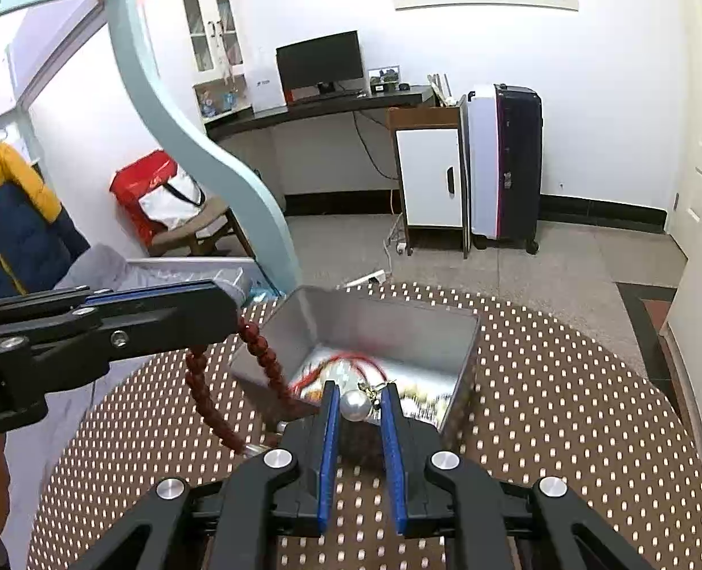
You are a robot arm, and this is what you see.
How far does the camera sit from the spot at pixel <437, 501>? 2.5 in
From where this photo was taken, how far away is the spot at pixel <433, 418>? 8.7 in
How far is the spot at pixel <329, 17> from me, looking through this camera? 63.5 in
